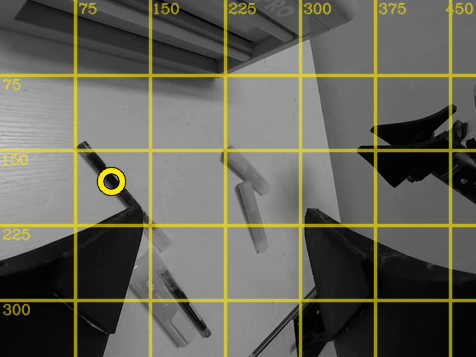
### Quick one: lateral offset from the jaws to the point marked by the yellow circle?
0.113m left

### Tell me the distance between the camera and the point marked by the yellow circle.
Roughly 0.285m

